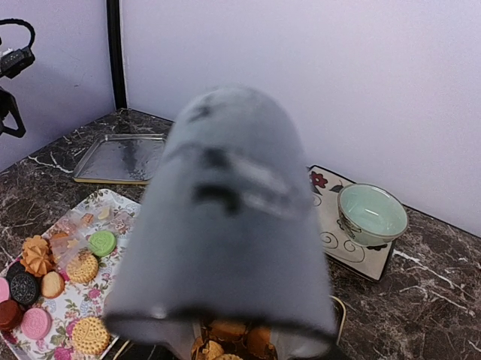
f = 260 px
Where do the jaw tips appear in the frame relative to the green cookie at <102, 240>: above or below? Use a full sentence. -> In the frame, the jaw tips are below the green cookie at <102, 240>.
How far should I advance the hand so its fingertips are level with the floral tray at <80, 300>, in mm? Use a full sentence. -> The forward offset of the floral tray at <80, 300> from the gripper's fingertips along the approach axis is 110 millimeters.
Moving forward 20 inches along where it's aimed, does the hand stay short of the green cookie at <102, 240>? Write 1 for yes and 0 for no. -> 0
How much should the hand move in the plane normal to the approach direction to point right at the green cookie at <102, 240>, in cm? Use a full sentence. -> To center the green cookie at <102, 240> on the tool axis, the gripper moves 19.4 centimeters left and 13.8 centimeters down.
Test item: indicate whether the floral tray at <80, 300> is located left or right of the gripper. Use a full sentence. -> To bring the tool in line with the floral tray at <80, 300>, nudge it left.
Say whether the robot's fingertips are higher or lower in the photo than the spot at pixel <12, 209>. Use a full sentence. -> The robot's fingertips are lower in the photo.
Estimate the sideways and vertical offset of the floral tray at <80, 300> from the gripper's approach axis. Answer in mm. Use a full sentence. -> To line the gripper up with the floral tray at <80, 300> in its own frame, it should move 197 millimeters left and 166 millimeters down.
